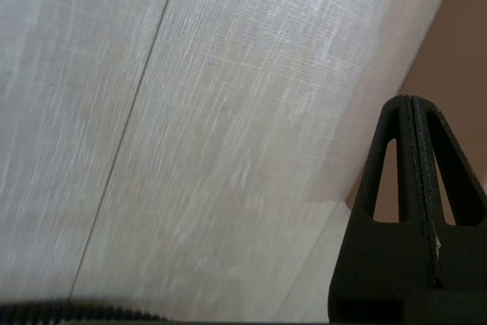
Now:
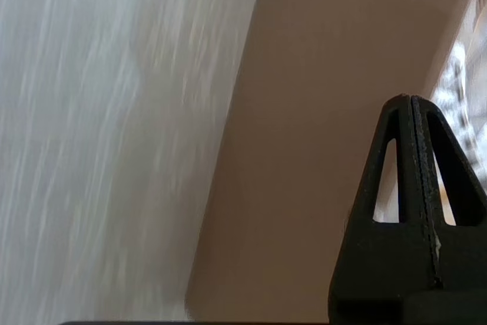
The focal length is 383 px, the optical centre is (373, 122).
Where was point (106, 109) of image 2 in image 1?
[285, 57]
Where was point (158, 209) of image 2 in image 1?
[293, 134]
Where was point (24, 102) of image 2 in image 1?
[248, 44]
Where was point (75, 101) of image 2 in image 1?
[271, 49]
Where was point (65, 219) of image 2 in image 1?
[244, 125]
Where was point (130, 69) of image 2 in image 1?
[303, 33]
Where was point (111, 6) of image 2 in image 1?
out of view
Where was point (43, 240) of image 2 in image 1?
[230, 137]
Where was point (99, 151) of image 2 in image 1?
[273, 85]
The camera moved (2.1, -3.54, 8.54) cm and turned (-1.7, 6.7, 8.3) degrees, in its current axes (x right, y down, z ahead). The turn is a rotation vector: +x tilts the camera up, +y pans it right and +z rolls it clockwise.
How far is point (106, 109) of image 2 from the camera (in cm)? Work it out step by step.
Same point in image 1: (285, 57)
Lens distortion: small
Corrected for the turn = (285, 57) rotated by (1.7, -6.7, -8.3) degrees = (226, 60)
Parallax in x = 226 - 106 = 120 px
Pixels from centre = 226 - 373 = -147 px
Depth = (focal length * move right - pixels from centre * move ahead) / parallax = (383 * 2.1 - (-147) * 8.54) / 120 = (804.3 - (-1255.38)) / 120 = 2059.68 / 120 = 17.2 cm
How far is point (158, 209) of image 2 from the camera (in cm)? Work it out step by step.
Same point in image 1: (293, 134)
Lens distortion: small
Corrected for the turn = (293, 134) rotated by (1.7, -6.7, -8.3) degrees = (247, 138)
Parallax in x = 247 - 158 = 89 px
Pixels from centre = 247 - 373 = -126 px
Depth = (focal length * move right - pixels from centre * move ahead) / parallax = (383 * 2.1 - (-126) * 8.54) / 89 = (804.3 - (-1076.04)) / 89 = 1880.34 / 89 = 21.1 cm
